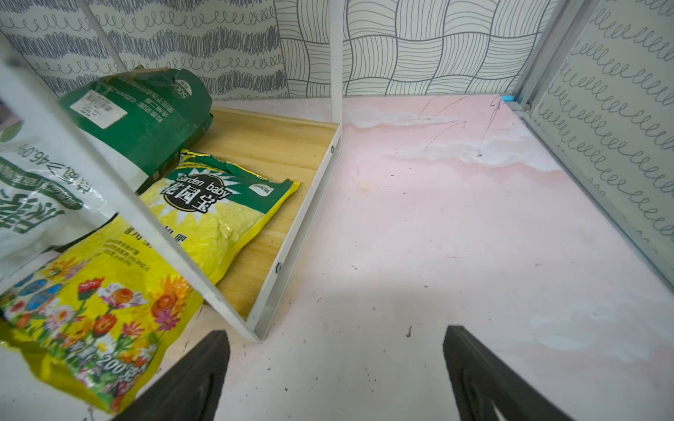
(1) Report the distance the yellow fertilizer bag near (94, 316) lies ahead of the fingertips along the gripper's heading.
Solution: 1.1 cm from the fingertips.
